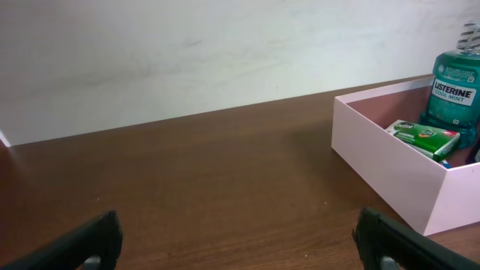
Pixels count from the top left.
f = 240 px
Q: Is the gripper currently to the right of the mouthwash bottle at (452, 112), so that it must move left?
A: nope
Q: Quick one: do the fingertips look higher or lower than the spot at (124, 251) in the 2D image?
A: higher
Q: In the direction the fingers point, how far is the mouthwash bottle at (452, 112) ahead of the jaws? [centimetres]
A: 26.8 cm
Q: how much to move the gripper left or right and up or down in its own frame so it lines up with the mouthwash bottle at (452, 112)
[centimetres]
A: right: 31.5 cm, down: 5.4 cm
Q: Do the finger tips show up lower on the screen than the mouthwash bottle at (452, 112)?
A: yep
